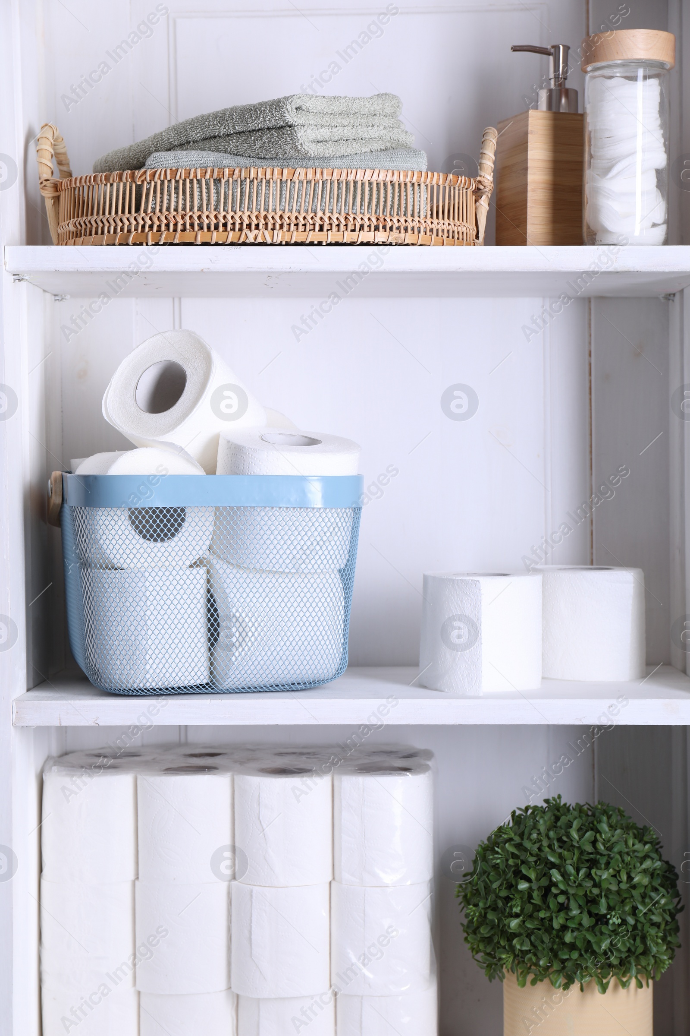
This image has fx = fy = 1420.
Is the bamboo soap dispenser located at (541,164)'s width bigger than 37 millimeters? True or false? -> True.
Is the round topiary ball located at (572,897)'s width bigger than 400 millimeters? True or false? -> False.
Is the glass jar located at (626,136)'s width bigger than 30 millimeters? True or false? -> True.
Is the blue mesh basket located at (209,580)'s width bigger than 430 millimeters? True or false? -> False.
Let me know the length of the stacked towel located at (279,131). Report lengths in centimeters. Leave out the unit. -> 25.1
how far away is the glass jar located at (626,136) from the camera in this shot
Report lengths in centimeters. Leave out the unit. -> 116.9
